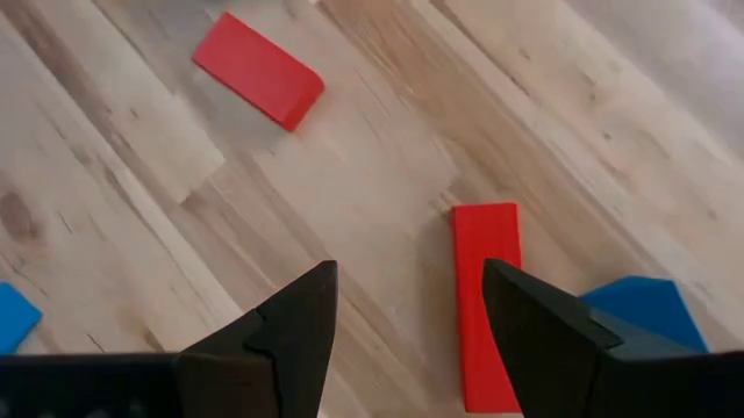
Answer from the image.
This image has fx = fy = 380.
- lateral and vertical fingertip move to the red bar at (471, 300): 28 mm right, 36 mm down
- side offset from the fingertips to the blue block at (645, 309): 98 mm right
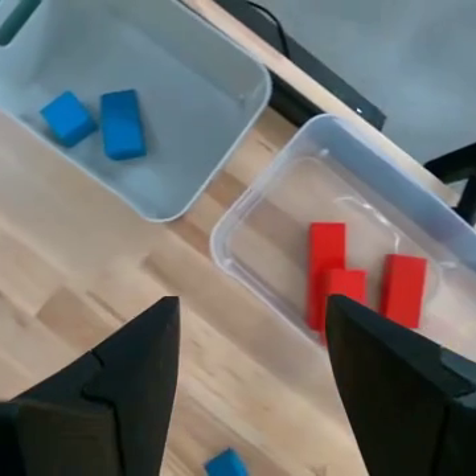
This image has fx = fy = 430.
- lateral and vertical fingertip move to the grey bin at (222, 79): 8 mm left, 54 mm up
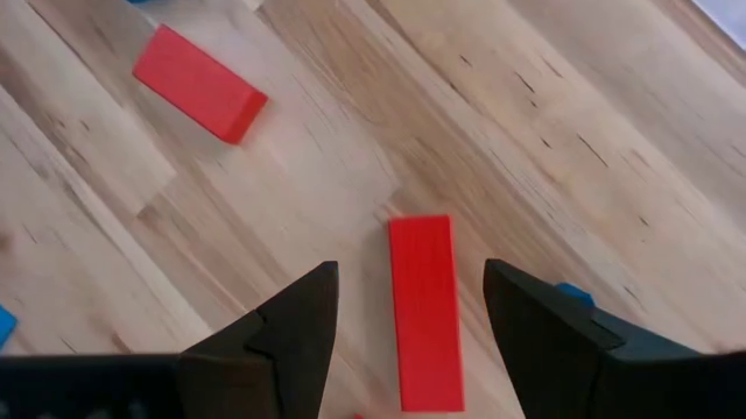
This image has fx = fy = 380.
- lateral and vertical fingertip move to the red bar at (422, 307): 7 mm right, 42 mm down
